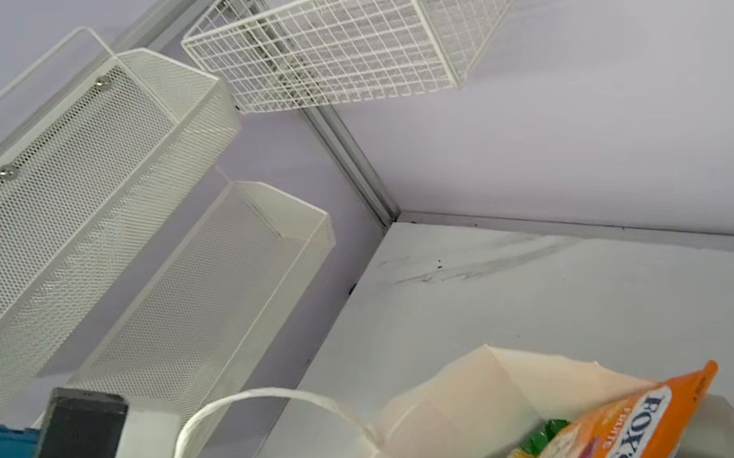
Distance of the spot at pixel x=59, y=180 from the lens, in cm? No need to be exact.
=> Roughly 54 cm
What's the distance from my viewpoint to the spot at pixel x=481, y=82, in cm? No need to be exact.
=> Roughly 58 cm
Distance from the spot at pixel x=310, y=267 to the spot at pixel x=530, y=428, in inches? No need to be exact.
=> Roughly 14 in
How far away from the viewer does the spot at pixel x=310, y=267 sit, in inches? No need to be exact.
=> Roughly 24 in
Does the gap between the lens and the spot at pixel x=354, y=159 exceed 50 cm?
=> Yes
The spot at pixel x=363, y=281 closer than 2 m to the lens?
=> Yes
